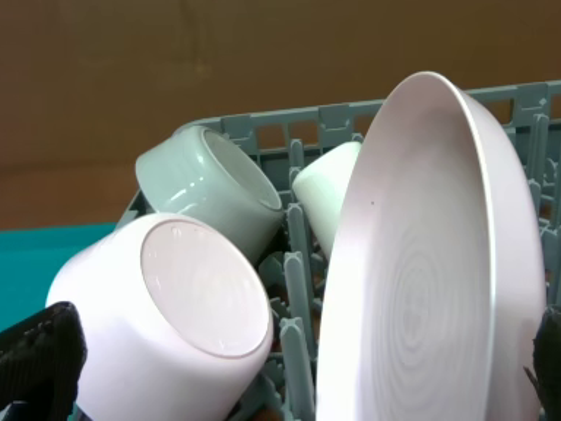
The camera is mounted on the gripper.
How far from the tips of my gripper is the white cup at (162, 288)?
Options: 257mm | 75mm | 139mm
139mm
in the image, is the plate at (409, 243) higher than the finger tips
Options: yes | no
yes
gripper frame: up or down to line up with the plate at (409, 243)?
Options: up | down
down
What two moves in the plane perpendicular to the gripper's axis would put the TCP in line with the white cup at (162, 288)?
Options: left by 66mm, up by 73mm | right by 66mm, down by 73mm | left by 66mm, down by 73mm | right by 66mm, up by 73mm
left by 66mm, down by 73mm
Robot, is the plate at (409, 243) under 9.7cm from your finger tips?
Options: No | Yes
No
